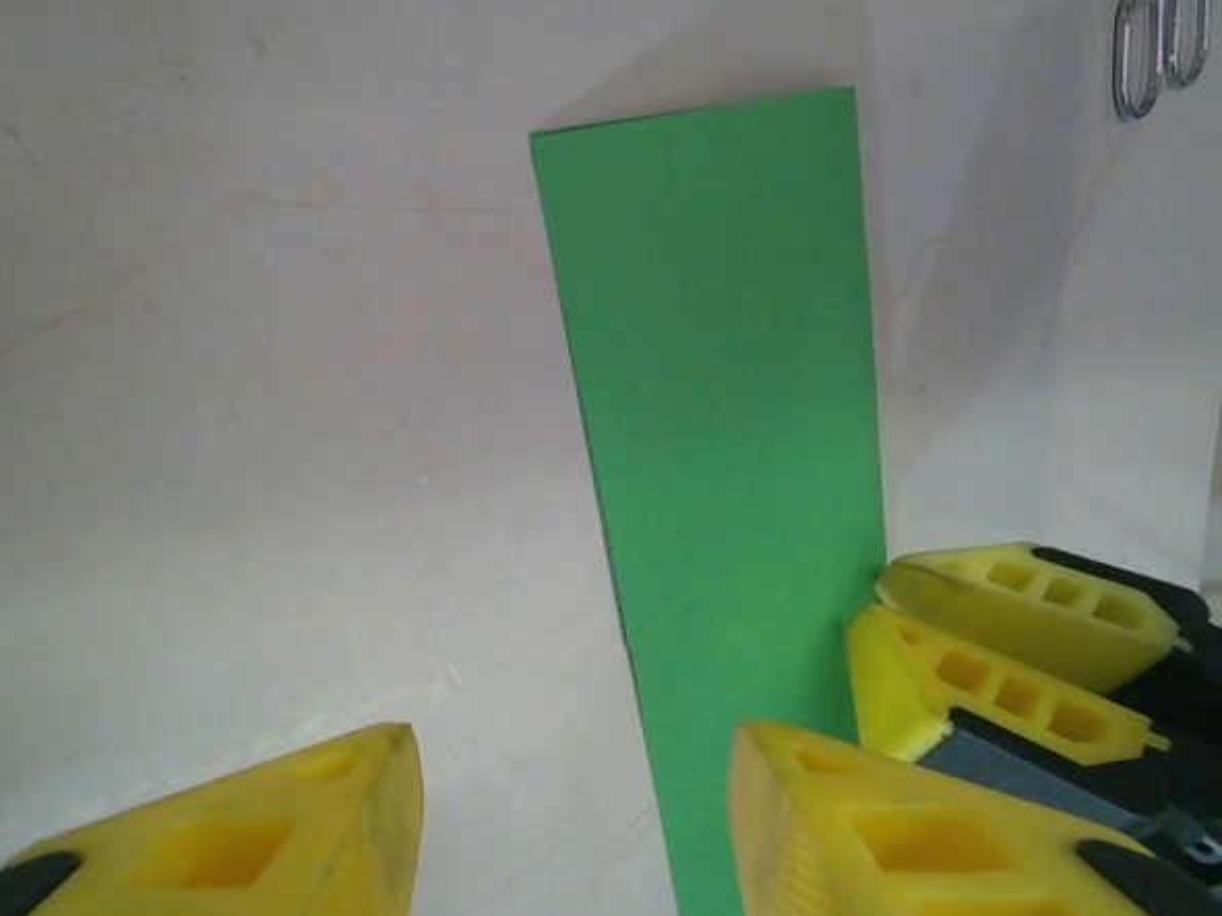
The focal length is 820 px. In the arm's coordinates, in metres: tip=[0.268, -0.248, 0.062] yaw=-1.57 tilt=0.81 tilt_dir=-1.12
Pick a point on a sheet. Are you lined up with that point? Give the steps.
Sheet: pixel (728, 484)
Where the gripper would land if it went straight down: (370, 657)
Gap right in the picture ≈ 0.089 m
Gap up in the picture ≈ 0.017 m
Picture right, in the arm's axes = (cos(yaw), sin(yaw)) = (cos(-1.57), sin(-1.57)) = (0.001, -1.000)
Picture up, in the arm's axes = (-sin(yaw), cos(yaw)) = (1.000, 0.001)
Move = gap right × picture right + gap up × picture up = 0.089 × (0.001, -1.000) + 0.017 × (1.000, 0.001) = (0.017, -0.089) m
Goal = tip + move = (0.268, -0.248) + (0.017, -0.089) = (0.285, -0.337) m
Length of the move = √(0.017² + (-0.089)²) = 0.091 m
Lined up (within 0.02 m)? 0.091 ≥ 0.02, so no
